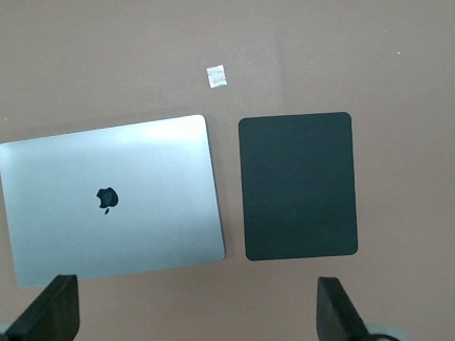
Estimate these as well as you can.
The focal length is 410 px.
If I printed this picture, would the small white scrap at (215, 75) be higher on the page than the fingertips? Yes.
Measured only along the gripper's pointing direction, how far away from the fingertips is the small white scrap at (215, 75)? About 0.433 m along the axis.
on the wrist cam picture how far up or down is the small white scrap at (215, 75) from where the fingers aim The small white scrap at (215, 75) is 0.107 m up.
